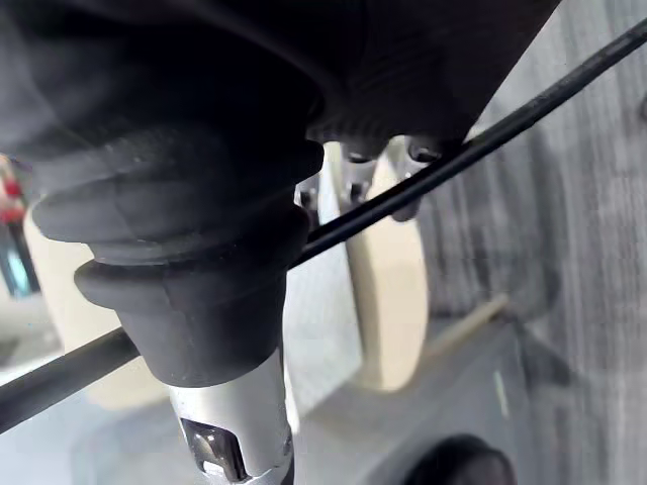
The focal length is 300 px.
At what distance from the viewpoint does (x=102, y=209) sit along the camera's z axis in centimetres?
4.8

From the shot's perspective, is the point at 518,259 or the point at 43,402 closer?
the point at 43,402

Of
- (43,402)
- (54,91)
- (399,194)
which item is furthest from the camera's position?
(399,194)

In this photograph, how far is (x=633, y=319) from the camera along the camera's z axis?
550mm

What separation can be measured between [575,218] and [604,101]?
202 millimetres

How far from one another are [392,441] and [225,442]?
1.545 feet

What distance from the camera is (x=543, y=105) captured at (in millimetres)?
141

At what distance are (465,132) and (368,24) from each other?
5.2cm

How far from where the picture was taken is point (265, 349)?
7.2 centimetres

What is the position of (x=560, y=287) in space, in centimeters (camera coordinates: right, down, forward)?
(49.7, 6.6, 61.9)

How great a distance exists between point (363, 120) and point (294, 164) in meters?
0.023

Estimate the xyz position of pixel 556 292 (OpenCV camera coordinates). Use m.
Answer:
(0.494, 0.077, 0.625)

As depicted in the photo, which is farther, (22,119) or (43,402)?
(43,402)

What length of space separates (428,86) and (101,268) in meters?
0.076

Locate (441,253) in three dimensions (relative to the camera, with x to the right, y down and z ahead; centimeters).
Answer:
(31.8, -0.4, 77.5)

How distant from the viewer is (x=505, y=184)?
63.4cm

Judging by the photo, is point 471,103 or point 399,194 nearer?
point 471,103

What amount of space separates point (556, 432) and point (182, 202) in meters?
0.964

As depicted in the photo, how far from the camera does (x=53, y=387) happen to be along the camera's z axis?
0.067 meters

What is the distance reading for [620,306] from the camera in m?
0.559

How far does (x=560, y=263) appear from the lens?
0.607 meters

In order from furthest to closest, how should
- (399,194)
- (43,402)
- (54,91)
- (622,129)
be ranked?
(622,129) → (399,194) → (43,402) → (54,91)

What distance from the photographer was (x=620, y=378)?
1.919 ft
